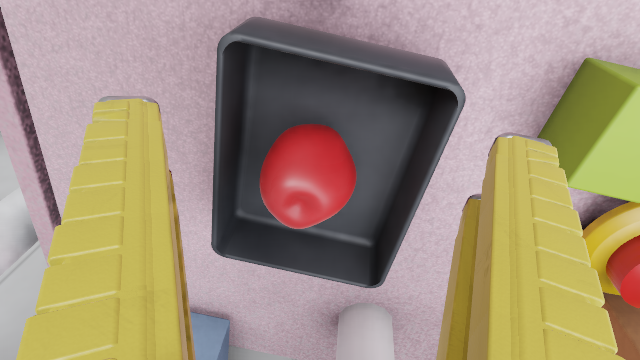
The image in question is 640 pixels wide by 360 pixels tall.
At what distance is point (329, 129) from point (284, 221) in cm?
6.0

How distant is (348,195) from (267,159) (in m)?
0.05

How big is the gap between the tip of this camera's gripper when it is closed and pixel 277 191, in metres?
0.05

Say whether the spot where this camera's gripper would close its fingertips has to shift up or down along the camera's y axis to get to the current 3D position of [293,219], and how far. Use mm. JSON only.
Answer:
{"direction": "down", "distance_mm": 30}

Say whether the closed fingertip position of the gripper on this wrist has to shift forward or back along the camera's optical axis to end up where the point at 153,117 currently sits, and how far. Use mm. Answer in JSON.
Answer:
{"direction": "back", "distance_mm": 28}

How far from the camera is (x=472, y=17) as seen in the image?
204 millimetres

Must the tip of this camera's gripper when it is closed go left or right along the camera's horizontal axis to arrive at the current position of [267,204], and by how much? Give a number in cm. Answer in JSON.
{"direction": "left", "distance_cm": 3.1}

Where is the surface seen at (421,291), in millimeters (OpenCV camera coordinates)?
(94, 103, 334)

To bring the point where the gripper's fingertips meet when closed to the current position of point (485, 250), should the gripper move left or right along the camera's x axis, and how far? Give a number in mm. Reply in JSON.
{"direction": "right", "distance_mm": 40}

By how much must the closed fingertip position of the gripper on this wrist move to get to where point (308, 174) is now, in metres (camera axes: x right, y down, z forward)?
(-0.008, 0.005, 0.044)

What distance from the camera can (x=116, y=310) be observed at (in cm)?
6.3

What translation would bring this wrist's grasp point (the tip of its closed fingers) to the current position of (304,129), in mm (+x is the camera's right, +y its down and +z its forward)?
(-11, -21, 59)

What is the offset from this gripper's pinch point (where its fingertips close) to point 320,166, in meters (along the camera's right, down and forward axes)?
(-0.002, 0.000, 0.048)

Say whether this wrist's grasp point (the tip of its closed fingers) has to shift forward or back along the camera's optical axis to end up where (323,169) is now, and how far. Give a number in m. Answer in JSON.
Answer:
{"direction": "forward", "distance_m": 0.047}

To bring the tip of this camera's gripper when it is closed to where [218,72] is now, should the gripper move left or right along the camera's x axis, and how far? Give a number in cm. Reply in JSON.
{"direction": "left", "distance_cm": 5.1}

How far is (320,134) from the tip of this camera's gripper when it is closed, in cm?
6.1

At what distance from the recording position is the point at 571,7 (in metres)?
0.20

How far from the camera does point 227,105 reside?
194 millimetres

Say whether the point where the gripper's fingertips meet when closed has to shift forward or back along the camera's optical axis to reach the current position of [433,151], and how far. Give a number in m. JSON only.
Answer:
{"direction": "forward", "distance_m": 0.044}

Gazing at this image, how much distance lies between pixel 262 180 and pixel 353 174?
5.2 centimetres
